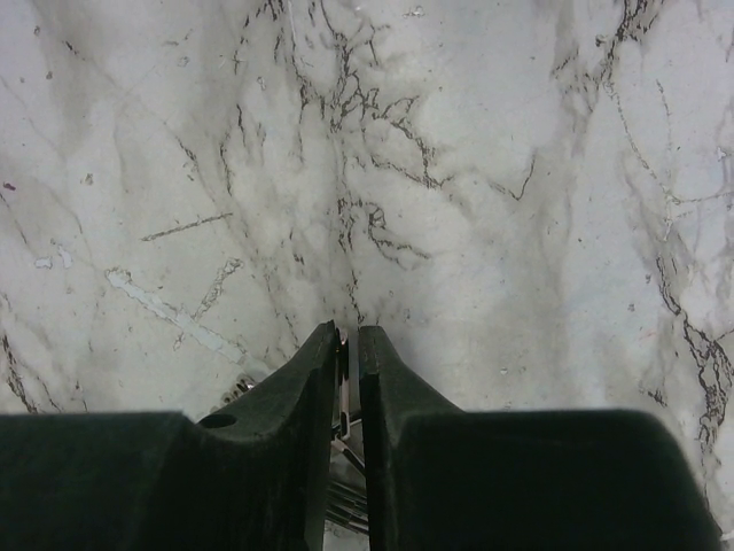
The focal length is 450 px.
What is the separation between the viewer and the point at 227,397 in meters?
0.16

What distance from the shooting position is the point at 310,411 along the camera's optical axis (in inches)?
3.34

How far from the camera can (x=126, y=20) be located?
0.15 meters

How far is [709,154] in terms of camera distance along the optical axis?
0.480 ft

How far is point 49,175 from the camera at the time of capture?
0.497 ft

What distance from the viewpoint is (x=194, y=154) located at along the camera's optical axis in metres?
0.15

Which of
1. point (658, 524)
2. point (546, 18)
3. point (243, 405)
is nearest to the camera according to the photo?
point (658, 524)

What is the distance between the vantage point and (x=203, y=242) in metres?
0.15

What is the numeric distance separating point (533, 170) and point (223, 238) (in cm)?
10.6

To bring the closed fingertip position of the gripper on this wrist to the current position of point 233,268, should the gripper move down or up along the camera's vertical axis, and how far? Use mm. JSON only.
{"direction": "up", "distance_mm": 21}

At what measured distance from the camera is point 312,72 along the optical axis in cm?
14.7

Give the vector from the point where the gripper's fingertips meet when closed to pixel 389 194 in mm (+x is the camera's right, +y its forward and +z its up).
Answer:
(13, 0, 46)

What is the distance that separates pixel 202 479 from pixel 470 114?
0.14 meters

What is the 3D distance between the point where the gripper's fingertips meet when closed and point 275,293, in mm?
28

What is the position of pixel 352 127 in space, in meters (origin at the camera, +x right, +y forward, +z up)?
(-0.005, 0.148, 0.049)

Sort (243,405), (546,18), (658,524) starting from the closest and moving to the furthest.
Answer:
(658,524)
(243,405)
(546,18)

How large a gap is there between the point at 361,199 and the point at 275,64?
5.2cm

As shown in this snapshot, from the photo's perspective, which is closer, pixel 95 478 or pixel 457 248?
pixel 95 478

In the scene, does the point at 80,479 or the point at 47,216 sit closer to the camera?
the point at 80,479

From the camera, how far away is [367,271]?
152mm

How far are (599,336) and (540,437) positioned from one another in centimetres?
13.6

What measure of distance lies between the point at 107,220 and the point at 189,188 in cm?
3.1

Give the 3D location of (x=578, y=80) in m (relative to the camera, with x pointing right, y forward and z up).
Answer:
(0.068, 0.145, 0.064)

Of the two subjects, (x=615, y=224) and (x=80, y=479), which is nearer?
(x=80, y=479)

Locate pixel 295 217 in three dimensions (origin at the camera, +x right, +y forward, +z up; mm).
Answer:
(-25, 151, 20)

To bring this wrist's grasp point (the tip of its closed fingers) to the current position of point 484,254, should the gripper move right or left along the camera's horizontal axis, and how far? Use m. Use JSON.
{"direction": "right", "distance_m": 0.045}
